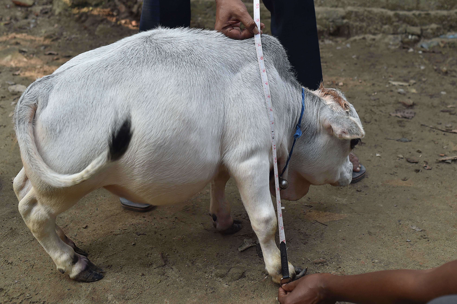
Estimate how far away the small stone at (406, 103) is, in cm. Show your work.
Endpoints: (400, 99), (412, 106)
Actual span ≈ 18.7 cm
Span in the image = √((412 - 400)² + (106 - 99)²) = 14 px
Focal length ≈ 370 px
Distance from the camera = focal length · actual span / span in the image = 370 · 18.7 / 14 = 494.2 cm
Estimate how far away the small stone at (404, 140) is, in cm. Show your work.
Endpoints: (397, 139), (410, 141)
Actual span ≈ 16.0 cm
Span in the image = √((410 - 397)² + (141 - 139)²) = 13 px
Distance from the camera = focal length · actual span / span in the image = 370 · 16.0 / 13 = 455.4 cm
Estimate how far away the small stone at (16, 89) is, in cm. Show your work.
Endpoints: (7, 88), (26, 88)
Actual span ≈ 23.6 cm
Span in the image = 26 - 7 = 19 px
Distance from the camera = focal length · actual span / span in the image = 370 · 23.6 / 19 = 459.6 cm
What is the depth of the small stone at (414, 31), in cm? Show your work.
Endpoints: (405, 28), (421, 31)
Actual span ≈ 28.1 cm
Span in the image = √((421 - 405)² + (31 - 28)²) = 16 px
Distance from the camera = focal length · actual span / span in the image = 370 · 28.1 / 16 = 649.8 cm
